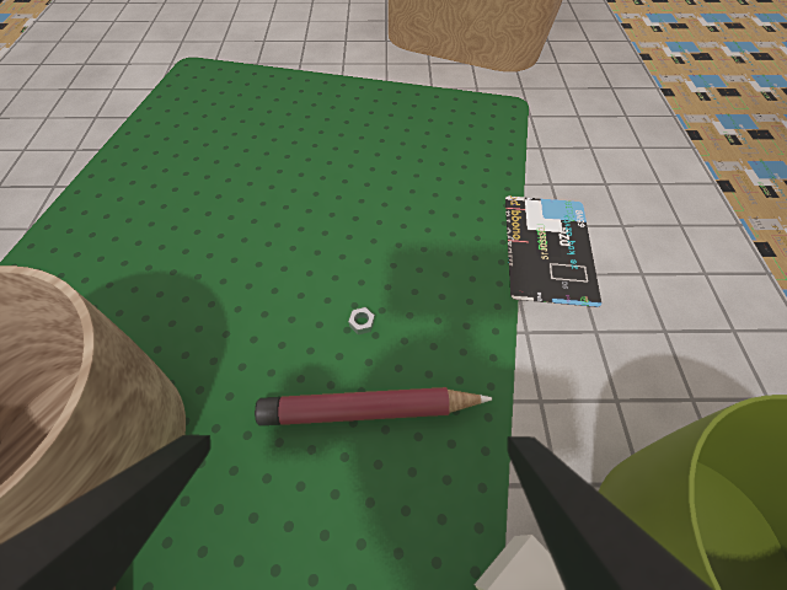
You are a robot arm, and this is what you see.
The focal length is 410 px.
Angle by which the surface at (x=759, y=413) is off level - 89°
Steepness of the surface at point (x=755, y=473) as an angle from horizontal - 85°
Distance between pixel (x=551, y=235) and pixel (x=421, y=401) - 148 mm
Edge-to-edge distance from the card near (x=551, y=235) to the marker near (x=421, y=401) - 67 mm
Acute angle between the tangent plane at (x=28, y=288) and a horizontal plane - 89°
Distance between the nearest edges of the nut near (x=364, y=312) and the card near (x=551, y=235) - 84 mm
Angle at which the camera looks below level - 58°
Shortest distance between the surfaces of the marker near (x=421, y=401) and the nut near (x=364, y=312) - 36 mm
